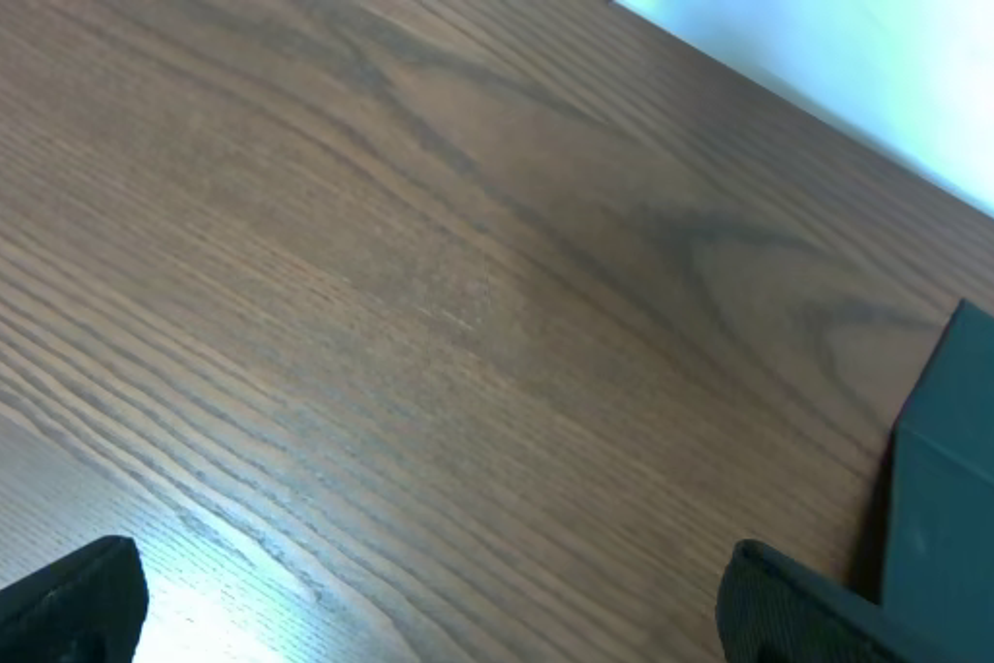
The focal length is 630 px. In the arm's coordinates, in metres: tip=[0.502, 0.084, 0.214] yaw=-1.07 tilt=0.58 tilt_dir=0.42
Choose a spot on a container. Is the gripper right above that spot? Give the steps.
Container: at (965, 487)
Where the gripper would land: (401, 473)
Error right in the picture ~ 0.287 m
Error up in the picture ~ -0.007 m
Picture right, in the arm's axes = (cos(yaw), sin(yaw)) = (cos(-1.07), sin(-1.07)) = (0.480, -0.877)
Picture up, in the arm's axes = (-sin(yaw), cos(yaw)) = (0.877, 0.480)
Move = error right * picture right + error up * picture up = 0.287 * (0.480, -0.877) + (-0.007) * (0.877, 0.480) = (0.132, -0.255) m
New position = tip + move = (0.502, 0.084) + (0.132, -0.255) = (0.634, -0.171) m
Length of the move = sqrt(0.132**2 + (-0.255)**2) = 0.287 m
Lined up (within 0.02 m)? 0.287 >= 0.02, so no
